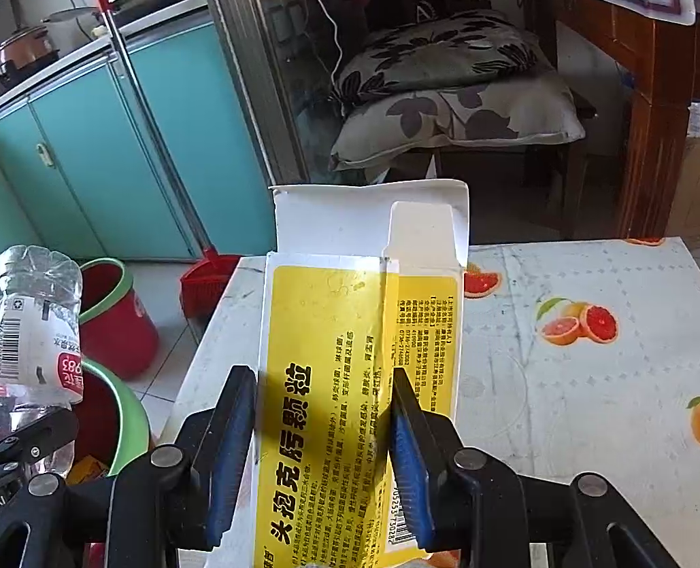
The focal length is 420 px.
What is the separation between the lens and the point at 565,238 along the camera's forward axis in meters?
0.991

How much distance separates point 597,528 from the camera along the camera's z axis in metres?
0.055

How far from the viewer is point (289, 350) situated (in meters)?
0.109

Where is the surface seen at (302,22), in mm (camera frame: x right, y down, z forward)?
(-80, -491, 675)

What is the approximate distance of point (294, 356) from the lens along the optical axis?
0.109 meters

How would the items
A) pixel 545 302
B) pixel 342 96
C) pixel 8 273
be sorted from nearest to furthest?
1. pixel 8 273
2. pixel 545 302
3. pixel 342 96

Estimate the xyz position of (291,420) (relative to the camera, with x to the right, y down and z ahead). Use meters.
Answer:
(-0.015, 0.036, 0.107)

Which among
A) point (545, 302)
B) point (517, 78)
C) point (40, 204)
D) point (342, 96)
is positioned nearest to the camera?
point (545, 302)

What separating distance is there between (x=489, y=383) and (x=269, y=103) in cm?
49.7

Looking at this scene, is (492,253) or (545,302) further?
(492,253)

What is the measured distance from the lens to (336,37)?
76.2 cm

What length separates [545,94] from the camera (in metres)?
0.661

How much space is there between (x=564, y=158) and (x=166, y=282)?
3.920ft

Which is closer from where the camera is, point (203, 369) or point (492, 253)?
point (203, 369)

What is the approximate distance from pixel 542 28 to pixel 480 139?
58.0 centimetres

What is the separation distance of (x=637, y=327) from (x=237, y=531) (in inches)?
14.81

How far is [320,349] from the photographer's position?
10.6 centimetres

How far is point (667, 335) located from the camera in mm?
306

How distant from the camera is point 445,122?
73.2cm

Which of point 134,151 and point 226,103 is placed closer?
point 226,103

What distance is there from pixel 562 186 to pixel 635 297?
0.701 meters

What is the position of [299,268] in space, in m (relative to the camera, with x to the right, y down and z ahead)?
(-0.013, -0.004, 0.111)
